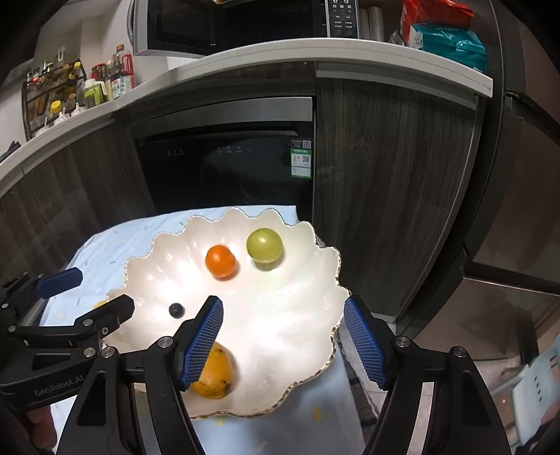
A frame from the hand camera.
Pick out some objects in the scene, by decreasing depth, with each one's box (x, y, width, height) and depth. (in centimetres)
- black built-in oven: [133, 97, 181, 125], 44.4 cm
- orange cherry tomato: [205, 245, 32, 34], 28.1 cm
- green grape: [246, 228, 37, 36], 27.5 cm
- blueberry: [169, 303, 16, 15], 24.2 cm
- white scalloped bowl: [105, 208, 244, 210], 23.7 cm

